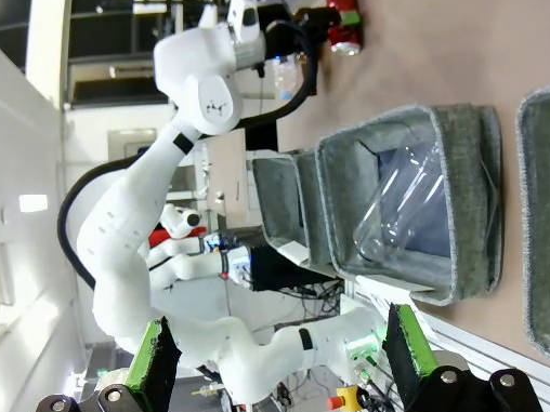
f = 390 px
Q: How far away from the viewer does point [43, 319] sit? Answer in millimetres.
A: roughly 3260 millimetres
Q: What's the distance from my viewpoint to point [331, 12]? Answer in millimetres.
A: roughly 611 millimetres
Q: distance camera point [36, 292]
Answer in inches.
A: roughly 126.5 inches
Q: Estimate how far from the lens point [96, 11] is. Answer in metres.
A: roughly 4.224 metres
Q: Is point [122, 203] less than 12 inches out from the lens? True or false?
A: false
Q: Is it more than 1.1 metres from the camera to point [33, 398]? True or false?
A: true
